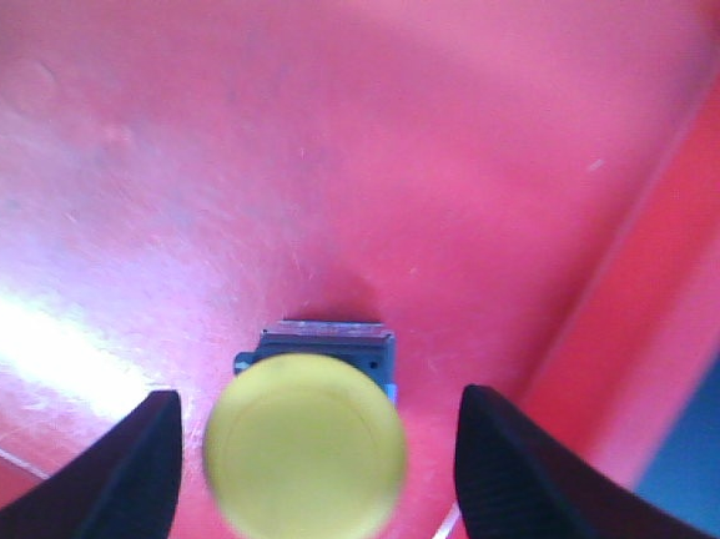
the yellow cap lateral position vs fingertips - Left by 0.003 m
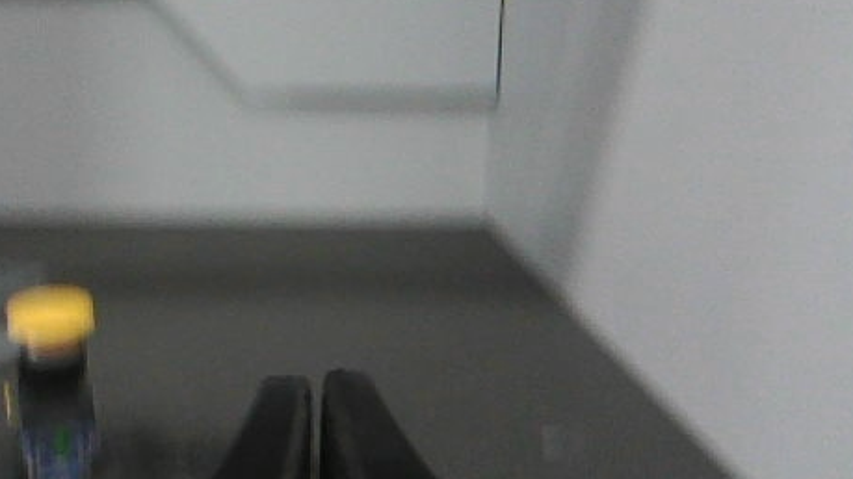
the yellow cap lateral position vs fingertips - Left by 0.117 m
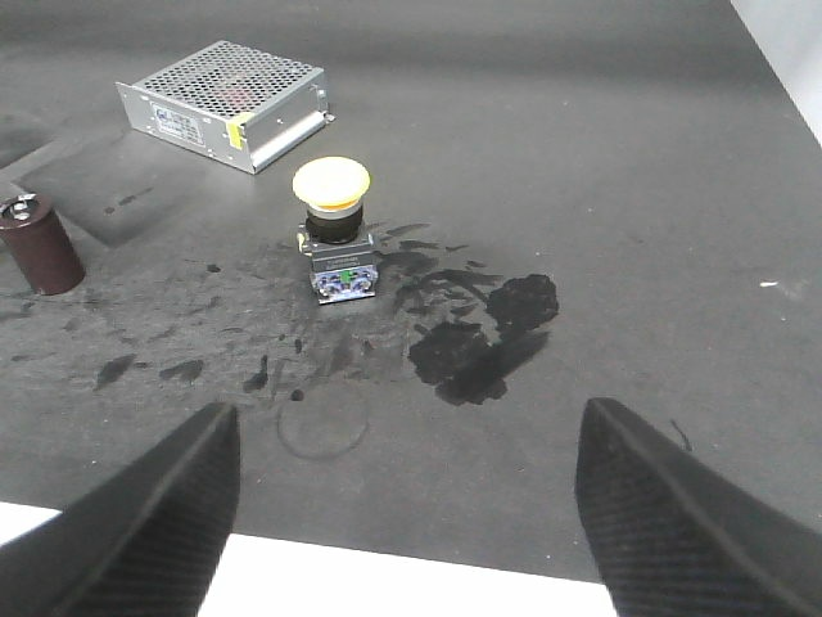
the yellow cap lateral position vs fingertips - Left by 0.037 m
